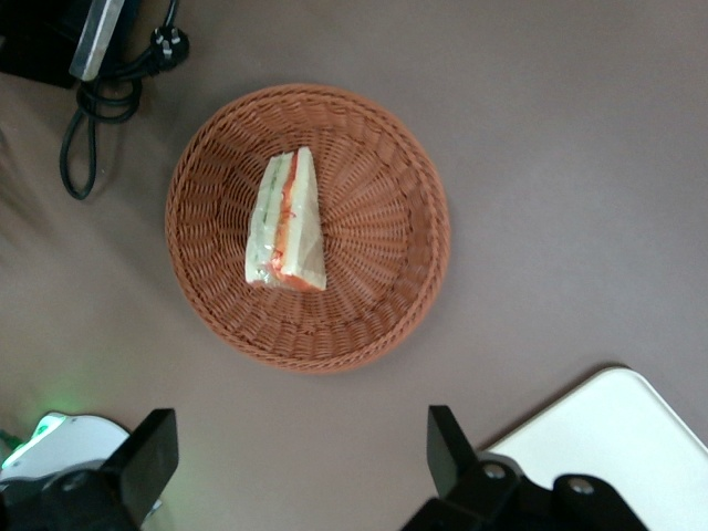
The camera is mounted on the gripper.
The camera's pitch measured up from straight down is 15 degrees.
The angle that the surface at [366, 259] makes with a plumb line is 85 degrees.
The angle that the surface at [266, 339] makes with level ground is 58 degrees.
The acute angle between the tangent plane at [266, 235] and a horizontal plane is 52 degrees.
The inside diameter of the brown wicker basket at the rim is 27cm.
